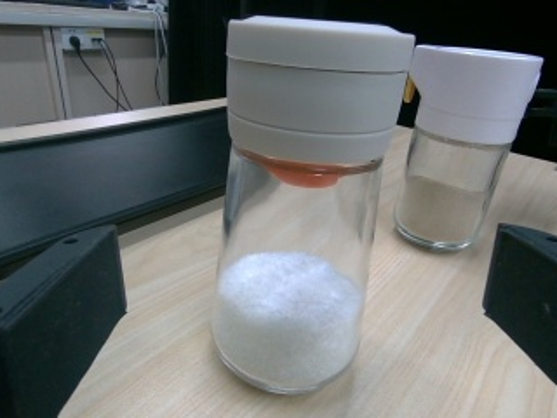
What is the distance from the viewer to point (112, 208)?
0.929 feet

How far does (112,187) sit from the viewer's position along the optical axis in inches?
12.29

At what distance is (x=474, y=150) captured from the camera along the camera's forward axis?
224 millimetres

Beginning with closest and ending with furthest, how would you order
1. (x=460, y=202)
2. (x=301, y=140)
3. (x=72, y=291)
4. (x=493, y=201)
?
1. (x=72, y=291)
2. (x=301, y=140)
3. (x=460, y=202)
4. (x=493, y=201)

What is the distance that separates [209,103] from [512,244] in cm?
59.5

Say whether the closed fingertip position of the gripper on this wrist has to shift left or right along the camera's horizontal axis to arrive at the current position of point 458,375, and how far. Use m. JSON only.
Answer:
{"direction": "right", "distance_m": 0.077}

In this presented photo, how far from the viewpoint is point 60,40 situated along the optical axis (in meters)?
1.42

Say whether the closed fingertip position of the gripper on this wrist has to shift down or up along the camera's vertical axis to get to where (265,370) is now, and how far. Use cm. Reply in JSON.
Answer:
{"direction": "down", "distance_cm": 5.1}

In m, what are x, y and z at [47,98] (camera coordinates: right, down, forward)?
(-0.909, -0.435, 1.467)

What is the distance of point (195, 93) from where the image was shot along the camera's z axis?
150.7 centimetres

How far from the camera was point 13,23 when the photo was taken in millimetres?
1283

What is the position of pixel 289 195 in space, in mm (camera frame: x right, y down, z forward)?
(3, -4, 111)

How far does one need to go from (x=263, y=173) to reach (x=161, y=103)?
1887 millimetres

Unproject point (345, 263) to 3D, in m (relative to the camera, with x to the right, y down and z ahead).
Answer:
(0.022, 0.018, 0.123)

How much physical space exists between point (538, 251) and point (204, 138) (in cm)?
39.8

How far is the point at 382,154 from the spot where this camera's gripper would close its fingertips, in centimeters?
3.4

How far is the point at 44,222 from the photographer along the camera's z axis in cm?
25.8

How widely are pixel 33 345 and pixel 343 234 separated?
84 mm

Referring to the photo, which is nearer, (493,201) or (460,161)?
(460,161)

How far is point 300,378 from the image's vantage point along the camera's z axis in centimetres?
14.0

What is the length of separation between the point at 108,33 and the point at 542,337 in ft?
5.95

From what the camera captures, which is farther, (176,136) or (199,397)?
(176,136)

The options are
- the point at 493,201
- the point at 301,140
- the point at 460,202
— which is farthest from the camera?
the point at 493,201

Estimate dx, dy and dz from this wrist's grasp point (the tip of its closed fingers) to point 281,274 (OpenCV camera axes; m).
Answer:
(-0.007, 0.013, 0.007)

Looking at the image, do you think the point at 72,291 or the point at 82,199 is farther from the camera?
the point at 82,199

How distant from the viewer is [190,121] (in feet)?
1.63
